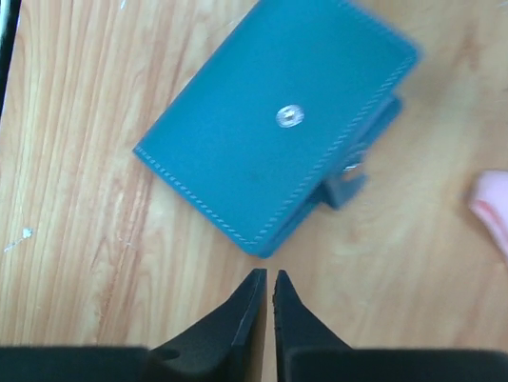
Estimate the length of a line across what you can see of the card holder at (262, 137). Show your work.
Real span: about 8.6 cm
Opposite edges: (216, 51), (365, 179)
Span in pixels = sqrt((365 - 216)^2 + (179 - 51)^2) = 196 px
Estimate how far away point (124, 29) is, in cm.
17.9
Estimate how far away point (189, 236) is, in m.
0.20
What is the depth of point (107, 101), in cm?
18.3
